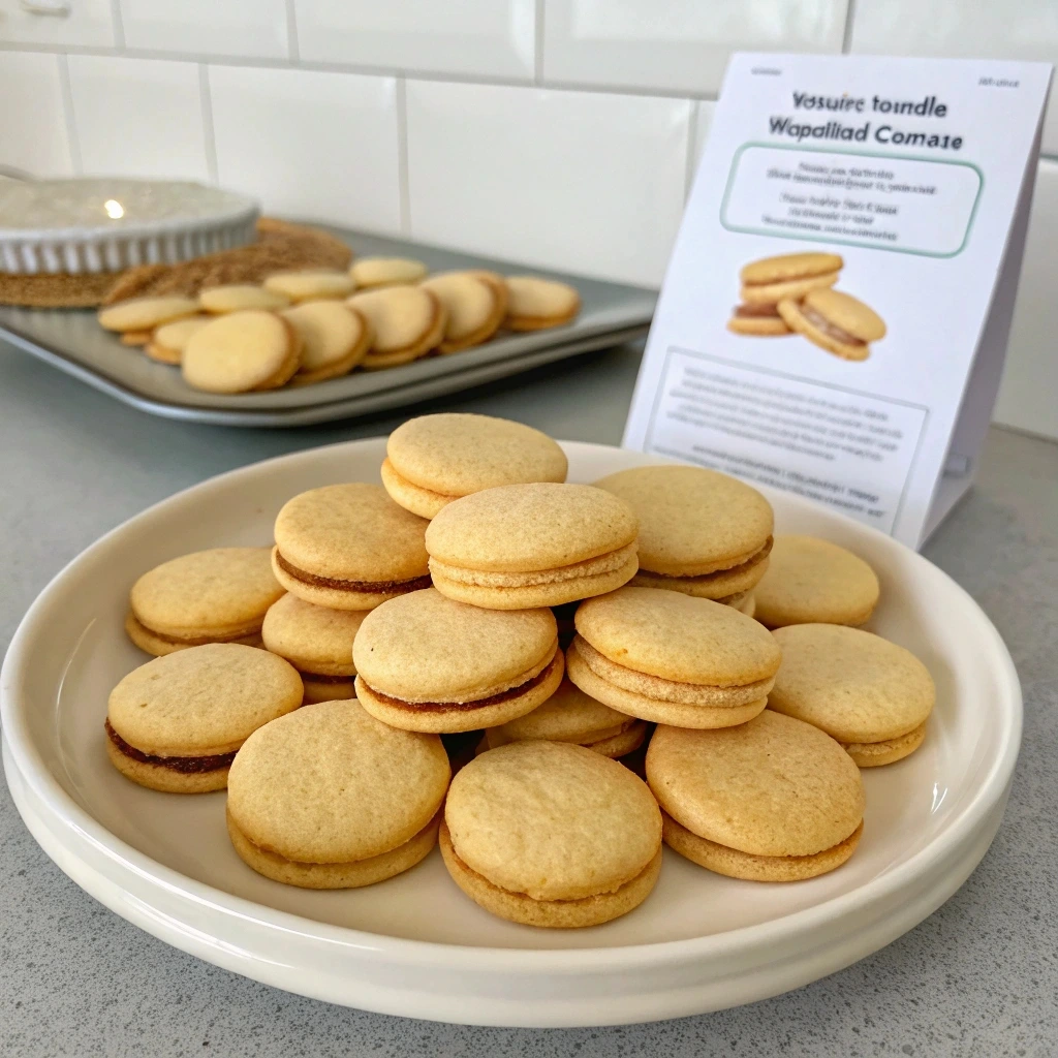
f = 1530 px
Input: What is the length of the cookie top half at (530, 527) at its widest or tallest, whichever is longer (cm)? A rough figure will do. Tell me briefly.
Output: Maybe 6cm.
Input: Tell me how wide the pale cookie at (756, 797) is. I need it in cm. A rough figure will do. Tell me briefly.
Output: Best guess: 6cm.
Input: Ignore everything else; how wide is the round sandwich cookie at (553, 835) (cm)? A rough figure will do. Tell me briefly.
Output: 5cm, roughly.
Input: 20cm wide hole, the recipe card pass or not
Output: yes
